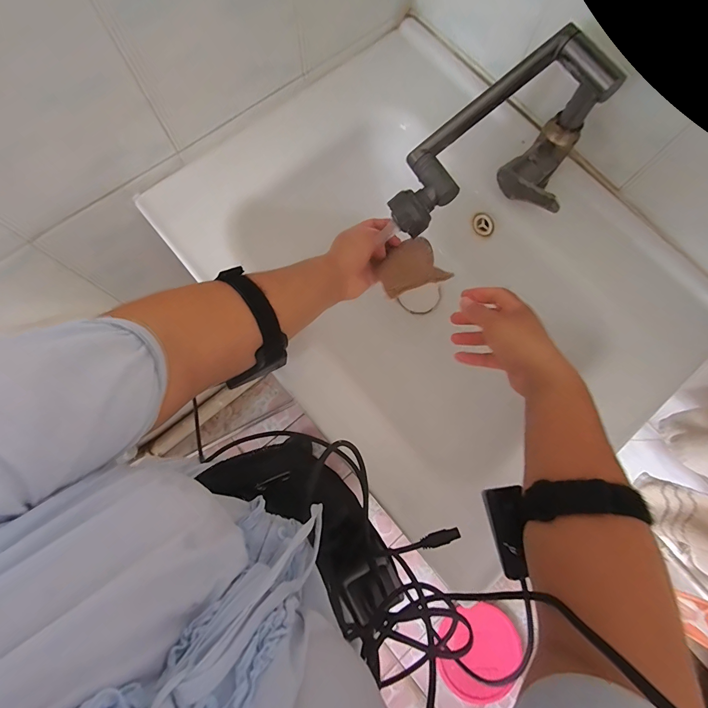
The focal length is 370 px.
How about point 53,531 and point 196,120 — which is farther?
point 196,120

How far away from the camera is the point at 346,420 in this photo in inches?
18.83

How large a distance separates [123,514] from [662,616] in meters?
0.292

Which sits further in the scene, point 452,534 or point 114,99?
point 114,99

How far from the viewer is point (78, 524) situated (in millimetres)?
171

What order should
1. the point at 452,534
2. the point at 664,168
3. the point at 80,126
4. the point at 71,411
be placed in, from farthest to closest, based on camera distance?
the point at 664,168
the point at 80,126
the point at 452,534
the point at 71,411

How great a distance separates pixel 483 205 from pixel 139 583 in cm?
55.7

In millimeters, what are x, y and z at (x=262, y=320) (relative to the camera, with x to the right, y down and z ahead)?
(-84, -31, 342)

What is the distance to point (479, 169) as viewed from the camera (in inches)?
20.66

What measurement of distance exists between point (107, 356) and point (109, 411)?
0.033 m

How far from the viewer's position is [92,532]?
17.1 cm

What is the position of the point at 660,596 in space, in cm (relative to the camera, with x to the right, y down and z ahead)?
(17.2, 13.7, 20.8)

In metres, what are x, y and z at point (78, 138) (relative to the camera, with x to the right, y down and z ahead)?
(-0.279, -0.218, 0.374)

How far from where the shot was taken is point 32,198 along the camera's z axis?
15.56 inches

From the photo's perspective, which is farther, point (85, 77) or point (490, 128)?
point (490, 128)

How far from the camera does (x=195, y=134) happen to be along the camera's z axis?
1.497 ft

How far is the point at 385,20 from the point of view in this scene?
1.699 ft

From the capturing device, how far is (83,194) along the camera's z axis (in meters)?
0.424

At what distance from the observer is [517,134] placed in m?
0.495

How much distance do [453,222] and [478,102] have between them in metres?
0.195

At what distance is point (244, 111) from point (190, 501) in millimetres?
478

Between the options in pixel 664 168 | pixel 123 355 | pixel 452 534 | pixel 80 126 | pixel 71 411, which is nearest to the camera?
pixel 71 411

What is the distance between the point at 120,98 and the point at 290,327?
28.7cm
